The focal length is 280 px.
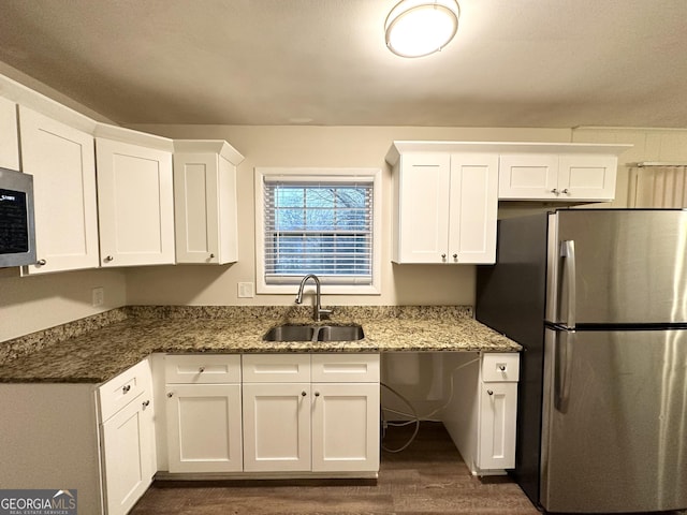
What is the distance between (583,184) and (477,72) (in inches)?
45.7

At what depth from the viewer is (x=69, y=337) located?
172 cm

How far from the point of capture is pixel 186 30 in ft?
4.07

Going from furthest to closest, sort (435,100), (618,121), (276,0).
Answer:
1. (618,121)
2. (435,100)
3. (276,0)

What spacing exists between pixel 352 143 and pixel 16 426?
2476 millimetres

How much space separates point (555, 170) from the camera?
1.94 meters

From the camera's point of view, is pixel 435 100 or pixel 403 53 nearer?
pixel 403 53

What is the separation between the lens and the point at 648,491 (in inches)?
58.4

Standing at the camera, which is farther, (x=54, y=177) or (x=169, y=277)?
(x=169, y=277)

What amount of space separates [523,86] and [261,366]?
2.30m

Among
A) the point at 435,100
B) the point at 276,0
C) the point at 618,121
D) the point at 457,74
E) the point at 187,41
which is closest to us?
the point at 276,0

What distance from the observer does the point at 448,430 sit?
88.4 inches

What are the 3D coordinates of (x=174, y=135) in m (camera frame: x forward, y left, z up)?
(2.21, 1.35, 0.97)

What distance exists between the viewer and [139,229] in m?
1.76

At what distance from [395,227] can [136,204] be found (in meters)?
1.75

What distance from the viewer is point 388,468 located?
6.16ft

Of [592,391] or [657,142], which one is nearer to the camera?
[592,391]

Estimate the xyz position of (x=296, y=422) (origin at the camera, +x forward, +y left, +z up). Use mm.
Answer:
(1685, 283, -1000)

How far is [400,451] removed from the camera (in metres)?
2.04

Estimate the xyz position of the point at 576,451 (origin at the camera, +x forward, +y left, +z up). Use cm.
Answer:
(148, -124, -103)

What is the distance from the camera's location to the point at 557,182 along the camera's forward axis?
195cm

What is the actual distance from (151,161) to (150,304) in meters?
1.15

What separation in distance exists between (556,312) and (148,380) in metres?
2.27
